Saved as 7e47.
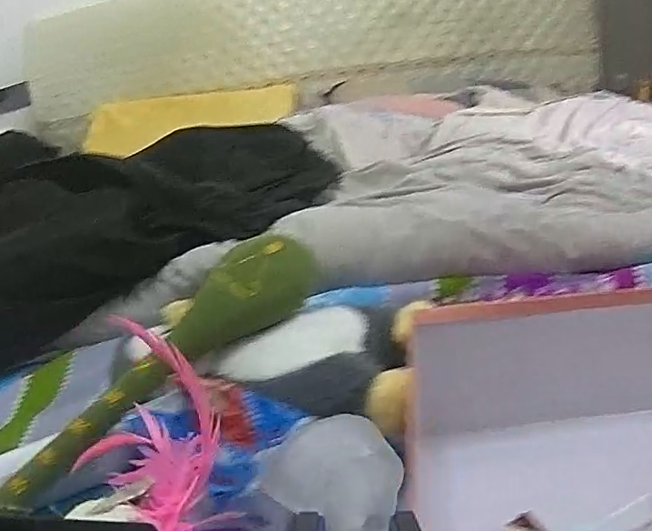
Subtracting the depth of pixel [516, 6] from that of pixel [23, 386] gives -3.9ft.
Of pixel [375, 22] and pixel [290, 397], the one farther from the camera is pixel [375, 22].
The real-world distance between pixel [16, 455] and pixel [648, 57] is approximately 6.9ft.
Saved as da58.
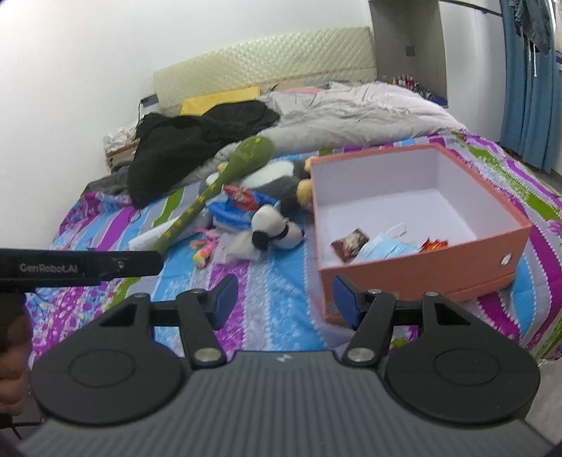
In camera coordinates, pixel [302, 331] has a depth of 1.1ft.
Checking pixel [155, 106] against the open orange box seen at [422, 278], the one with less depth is the open orange box seen at [422, 278].
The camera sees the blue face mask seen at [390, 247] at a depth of 1.4ft.
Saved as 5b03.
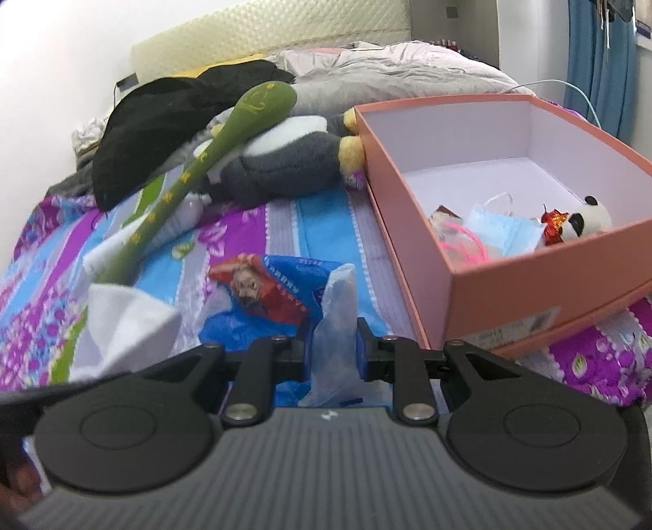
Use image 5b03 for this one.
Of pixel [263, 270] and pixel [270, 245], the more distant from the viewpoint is pixel [270, 245].
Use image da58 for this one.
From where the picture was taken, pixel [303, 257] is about 1.5ft away.
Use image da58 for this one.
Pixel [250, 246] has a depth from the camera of 1.5ft.
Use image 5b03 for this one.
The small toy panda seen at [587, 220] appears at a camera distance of 0.7ft.
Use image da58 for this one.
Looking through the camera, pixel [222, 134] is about 2.8ft away.
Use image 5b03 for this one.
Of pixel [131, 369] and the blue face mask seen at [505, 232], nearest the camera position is pixel [131, 369].
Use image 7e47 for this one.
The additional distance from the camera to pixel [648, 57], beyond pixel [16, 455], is 4.7ft.
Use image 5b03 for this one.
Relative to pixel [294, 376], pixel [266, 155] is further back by 1.0ft.
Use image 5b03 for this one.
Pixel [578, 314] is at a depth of 0.6ft.
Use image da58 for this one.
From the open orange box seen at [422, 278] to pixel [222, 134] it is 2.5ft.
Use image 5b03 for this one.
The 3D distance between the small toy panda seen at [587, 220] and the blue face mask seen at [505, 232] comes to 0.3ft.
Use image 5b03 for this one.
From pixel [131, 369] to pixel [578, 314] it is 1.1ft.
